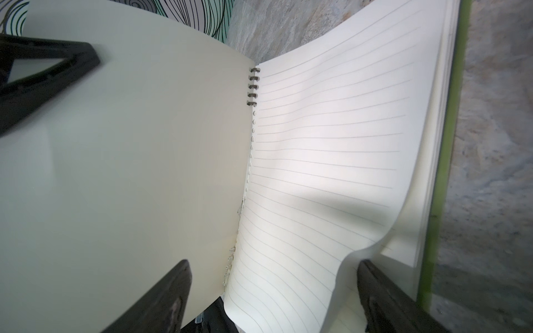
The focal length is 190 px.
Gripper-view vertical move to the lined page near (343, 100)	Up
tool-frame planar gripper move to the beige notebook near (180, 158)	Left 8.5 cm / up 1.5 cm
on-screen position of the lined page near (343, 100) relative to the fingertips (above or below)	Above
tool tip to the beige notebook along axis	9.4 cm
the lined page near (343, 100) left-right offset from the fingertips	Right 5.1 cm
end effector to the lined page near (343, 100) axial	7.7 cm
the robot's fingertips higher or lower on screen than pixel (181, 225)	Lower
